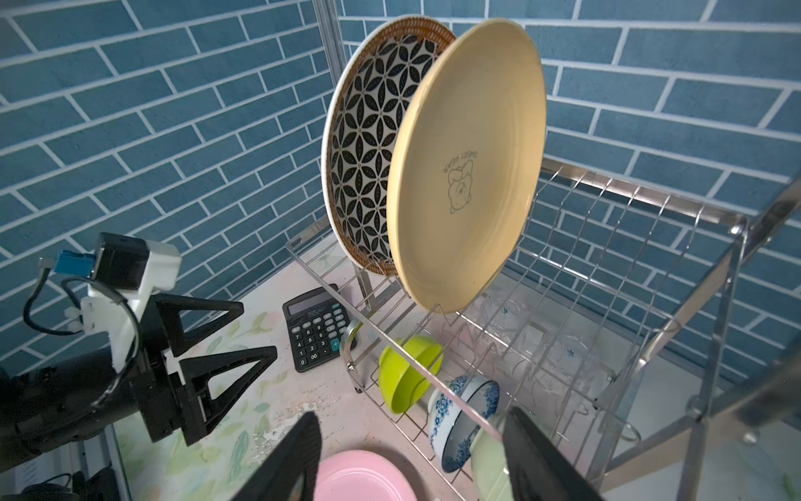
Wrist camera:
Operator: For alignment with the pink plate seen at (357, 475), would you move the gripper left or right?
Robot: Left.
Operator: Gripper needs to face the yellow plate seen at (471, 134). What's the shift across and up/down?
Robot: 5.4 cm to the right; 7.2 cm up.
Operator: find the forward offset of the yellow plate seen at (471, 134) from the fingertips along the approach axis
Robot: 18.0 cm.
Operator: To have my jaws aim straight at the pink plate seen at (357, 475), which way in my camera view: up or down?
Robot: Down.
